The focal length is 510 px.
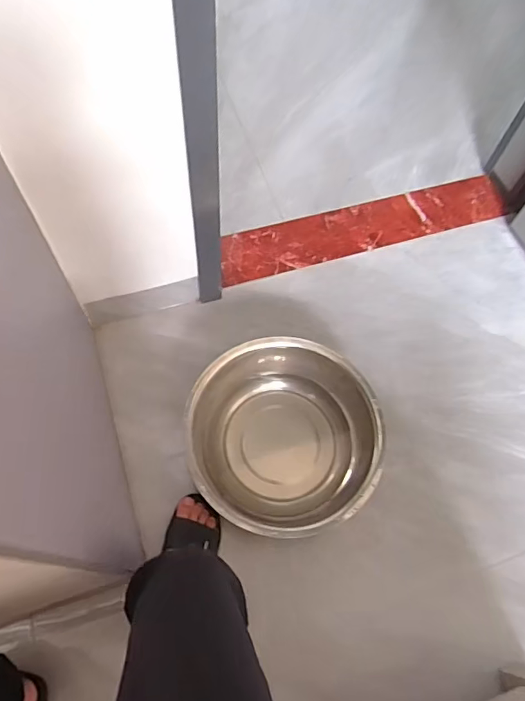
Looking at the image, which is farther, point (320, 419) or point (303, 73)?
point (303, 73)

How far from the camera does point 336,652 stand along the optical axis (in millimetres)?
994

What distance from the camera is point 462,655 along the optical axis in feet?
3.071

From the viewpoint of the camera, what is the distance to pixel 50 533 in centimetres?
78.3

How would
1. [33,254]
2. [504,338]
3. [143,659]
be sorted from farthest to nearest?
[504,338] > [33,254] > [143,659]

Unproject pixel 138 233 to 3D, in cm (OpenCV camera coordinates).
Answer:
(-23.1, -21.6, 93.9)

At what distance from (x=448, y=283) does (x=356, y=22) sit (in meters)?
0.926

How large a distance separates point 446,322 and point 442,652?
2.238 ft

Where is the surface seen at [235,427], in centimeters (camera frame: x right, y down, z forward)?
(-5.6, 15.7, 103.6)

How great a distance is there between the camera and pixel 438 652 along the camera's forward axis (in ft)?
3.126

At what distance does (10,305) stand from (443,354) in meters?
0.892

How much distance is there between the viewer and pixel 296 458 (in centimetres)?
107.1

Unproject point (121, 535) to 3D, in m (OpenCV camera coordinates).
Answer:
(-0.249, 0.327, 0.895)

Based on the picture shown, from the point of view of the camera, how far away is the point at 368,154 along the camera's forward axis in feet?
4.549

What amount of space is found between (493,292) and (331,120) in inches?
26.11

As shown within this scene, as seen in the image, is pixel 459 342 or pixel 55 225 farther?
pixel 459 342

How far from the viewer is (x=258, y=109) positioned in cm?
141.2

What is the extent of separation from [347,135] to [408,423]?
31.91 inches

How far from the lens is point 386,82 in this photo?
1.606 m

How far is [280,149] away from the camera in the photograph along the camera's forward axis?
4.418 ft

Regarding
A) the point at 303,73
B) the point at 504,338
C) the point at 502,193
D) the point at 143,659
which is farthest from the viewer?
the point at 303,73

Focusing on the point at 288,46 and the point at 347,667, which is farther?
the point at 288,46

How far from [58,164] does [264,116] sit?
2.597 ft
